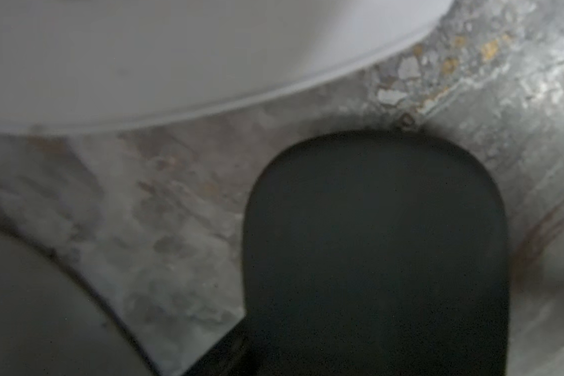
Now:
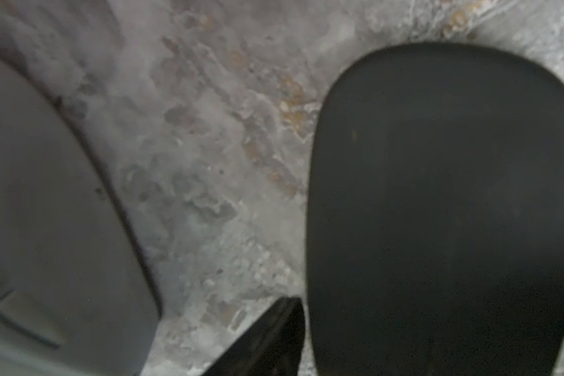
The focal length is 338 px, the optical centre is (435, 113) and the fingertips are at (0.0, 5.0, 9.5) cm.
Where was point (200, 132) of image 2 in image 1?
[189, 255]
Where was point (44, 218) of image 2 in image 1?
[58, 366]
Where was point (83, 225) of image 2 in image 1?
[97, 360]
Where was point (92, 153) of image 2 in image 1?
[92, 291]
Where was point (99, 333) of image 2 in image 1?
out of view
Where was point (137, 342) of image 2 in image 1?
out of view
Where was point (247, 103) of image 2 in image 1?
[228, 224]
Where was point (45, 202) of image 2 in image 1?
[57, 350]
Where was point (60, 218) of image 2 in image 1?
[73, 360]
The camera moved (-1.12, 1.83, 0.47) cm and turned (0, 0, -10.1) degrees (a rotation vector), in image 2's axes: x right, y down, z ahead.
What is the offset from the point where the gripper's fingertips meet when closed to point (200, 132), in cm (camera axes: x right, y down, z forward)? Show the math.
Same point in image 1: (189, 255)
Lens distortion: small, but non-square pixels can throw off triangulation
Estimated depth ≈ 8.2 cm
Right of the camera = (x − centre x) × depth / focal length = (200 − 435) × 8.2 / 338 = -5.7 cm
Down from the camera = (y − centre y) × depth / focal length = (132 − 113) × 8.2 / 338 = 0.5 cm
Offset = (right, down, depth) − fingertips = (-5.7, 0.5, 8.2) − (0.0, 5.0, 9.5) = (-5.7, -4.5, -1.3) cm
Between the fingers? no
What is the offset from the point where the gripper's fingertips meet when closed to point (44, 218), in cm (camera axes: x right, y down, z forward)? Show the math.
Same point in image 1: (58, 366)
Lens distortion: small, but non-square pixels can throw off triangulation
Estimated depth ≈ 7.9 cm
Right of the camera ≈ -9.2 cm
Down from the camera ≈ 2.3 cm
Offset = (right, down, depth) − fingertips = (-9.2, 2.3, 7.9) − (0.0, 5.0, 9.5) = (-9.2, -2.7, -1.6) cm
Between the fingers? no
